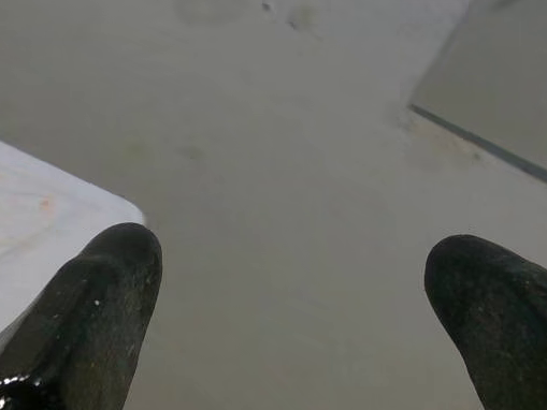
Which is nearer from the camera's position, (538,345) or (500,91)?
(538,345)

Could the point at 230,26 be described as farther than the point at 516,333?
Yes

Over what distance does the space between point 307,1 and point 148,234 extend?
1.409 feet

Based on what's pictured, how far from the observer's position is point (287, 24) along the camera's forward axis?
0.47 m

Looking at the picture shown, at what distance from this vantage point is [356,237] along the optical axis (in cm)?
54.8

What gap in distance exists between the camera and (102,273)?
2.87 inches

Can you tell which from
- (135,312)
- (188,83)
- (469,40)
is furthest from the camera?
(188,83)

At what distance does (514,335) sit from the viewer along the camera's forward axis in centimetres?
7.3

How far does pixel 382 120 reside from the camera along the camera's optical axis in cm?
49.1

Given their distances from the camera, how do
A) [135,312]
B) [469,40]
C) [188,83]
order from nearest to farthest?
[135,312] → [469,40] → [188,83]

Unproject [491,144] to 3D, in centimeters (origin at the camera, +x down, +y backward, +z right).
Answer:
(-6.6, -48.2, 23.9)

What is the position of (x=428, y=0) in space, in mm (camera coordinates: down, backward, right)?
(-206, -443, 155)

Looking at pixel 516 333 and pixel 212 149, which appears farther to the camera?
pixel 212 149

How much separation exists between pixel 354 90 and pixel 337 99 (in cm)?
2.0

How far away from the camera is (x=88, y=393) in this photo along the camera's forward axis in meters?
0.06

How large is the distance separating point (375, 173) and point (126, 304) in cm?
46.4

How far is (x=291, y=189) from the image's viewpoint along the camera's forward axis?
537 mm

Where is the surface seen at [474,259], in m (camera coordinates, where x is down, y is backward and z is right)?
(0.011, -0.087, 0.040)

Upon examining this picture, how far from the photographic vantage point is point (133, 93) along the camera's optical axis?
20.51 inches

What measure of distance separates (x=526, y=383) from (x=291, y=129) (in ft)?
1.49

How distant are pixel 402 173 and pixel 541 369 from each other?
460 millimetres

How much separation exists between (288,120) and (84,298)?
456mm

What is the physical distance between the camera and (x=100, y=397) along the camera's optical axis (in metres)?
0.07
